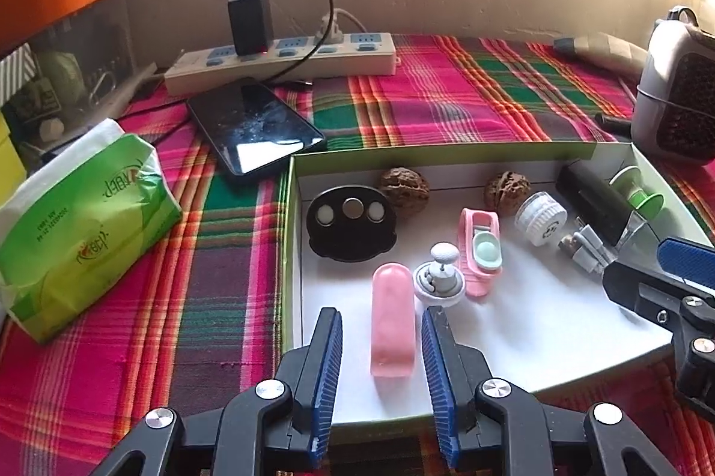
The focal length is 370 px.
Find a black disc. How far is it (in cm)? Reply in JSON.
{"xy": [351, 224], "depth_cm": 19.0}
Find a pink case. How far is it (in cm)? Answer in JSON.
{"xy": [392, 296], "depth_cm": 15.1}
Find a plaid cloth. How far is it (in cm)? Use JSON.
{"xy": [141, 356], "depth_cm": 15.1}
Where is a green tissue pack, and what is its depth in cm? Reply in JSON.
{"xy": [81, 230], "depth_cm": 16.0}
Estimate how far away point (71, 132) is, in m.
0.311
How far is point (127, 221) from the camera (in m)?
0.171
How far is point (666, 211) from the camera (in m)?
0.197
